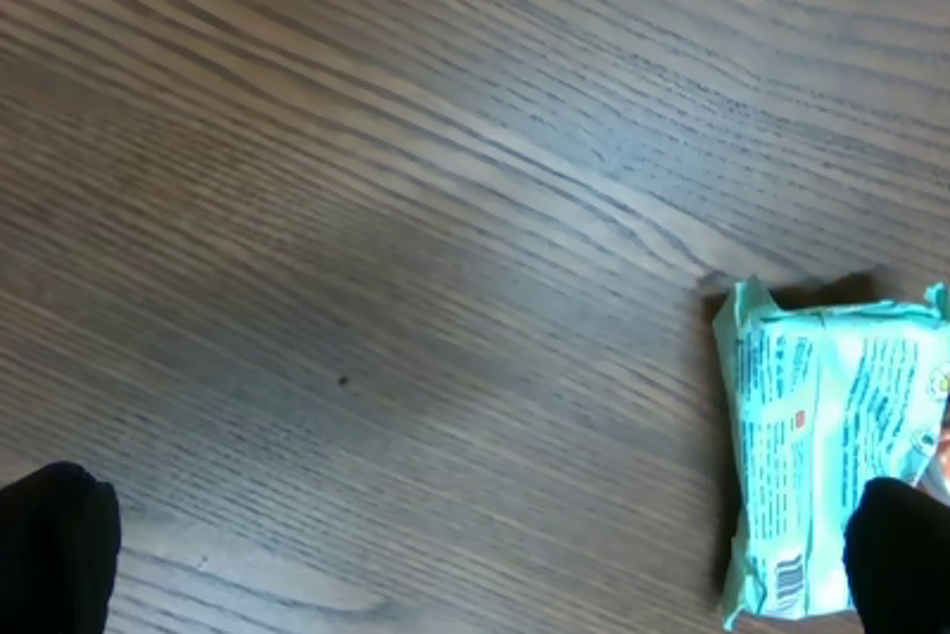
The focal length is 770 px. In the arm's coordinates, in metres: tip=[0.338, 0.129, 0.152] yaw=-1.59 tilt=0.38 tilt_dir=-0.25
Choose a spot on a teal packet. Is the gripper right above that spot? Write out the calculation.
Teal packet: at (839, 369)
Spot straight below the gripper: (427, 299)
Offset right in the image ≈ 0.127 m
Offset up in the image ≈ -0.018 m
Image right, in the arm's axes = (cos(yaw), sin(yaw)) = (cos(-1.59), sin(-1.59)) = (-0.019, -1.000)
Image up, in the arm's axes = (-sin(yaw), cos(yaw)) = (1.000, -0.019)
Move = offset right * image right + offset up * image up = 0.127 * (-0.019, -1.000) + (-0.018) * (1.000, -0.019) = (-0.020, -0.127) m
Goal = tip + move = (0.338, 0.129) + (-0.020, -0.127) = (0.318, 0.002) m
Length of the move = sqrt((-0.020)^2 + (-0.127)^2) = 0.129 m
Lined up (within 0.02 m)? 0.129 >= 0.02, so no
